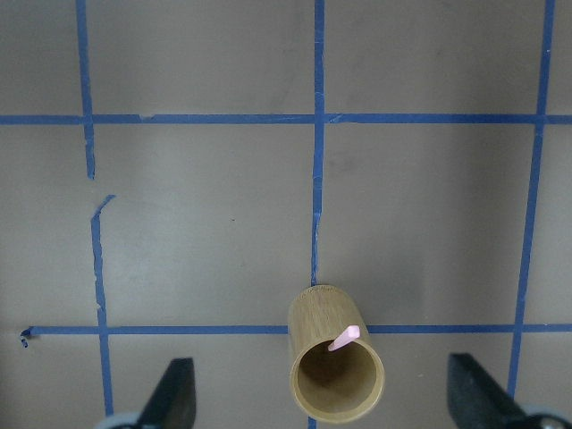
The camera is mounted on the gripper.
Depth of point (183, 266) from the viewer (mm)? 466 mm.
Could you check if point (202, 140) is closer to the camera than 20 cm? Nope.
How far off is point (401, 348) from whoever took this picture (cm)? 48.5 cm.
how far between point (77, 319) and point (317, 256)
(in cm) 28.5 cm.
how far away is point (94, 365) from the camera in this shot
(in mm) 486 mm.
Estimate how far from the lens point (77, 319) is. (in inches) 18.7 in.
